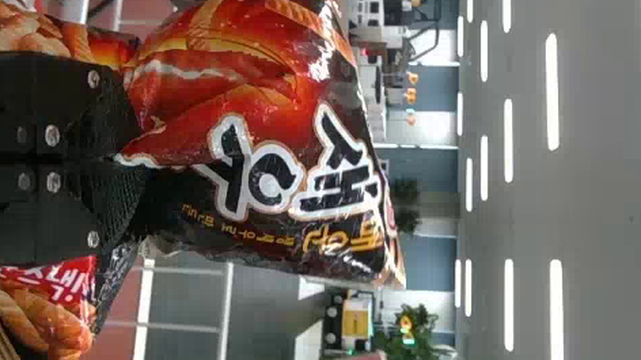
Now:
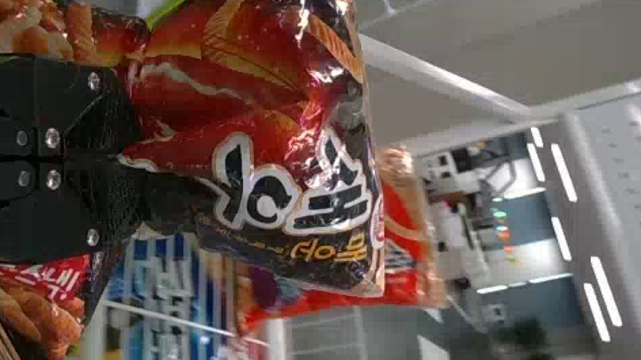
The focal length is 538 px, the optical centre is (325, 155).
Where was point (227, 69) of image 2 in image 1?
moved
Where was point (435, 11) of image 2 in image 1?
out of view
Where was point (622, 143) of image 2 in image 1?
out of view
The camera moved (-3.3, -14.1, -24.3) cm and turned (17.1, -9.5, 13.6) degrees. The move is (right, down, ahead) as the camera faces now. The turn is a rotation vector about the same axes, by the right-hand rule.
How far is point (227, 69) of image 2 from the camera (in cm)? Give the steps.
Same point in image 1: it moved, so can't triangulate
Estimated depth ≈ 17.6 cm
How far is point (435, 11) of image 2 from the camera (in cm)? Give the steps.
Same point in image 1: out of view, so can't triangulate
Estimated depth ≈ 202.9 cm
